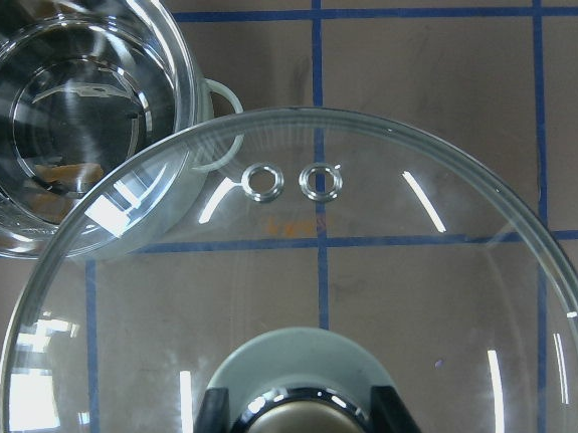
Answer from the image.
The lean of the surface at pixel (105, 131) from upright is 86 degrees.
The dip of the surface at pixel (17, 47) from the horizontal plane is 48 degrees.
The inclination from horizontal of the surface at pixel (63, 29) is 44 degrees.
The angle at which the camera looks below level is 86 degrees.
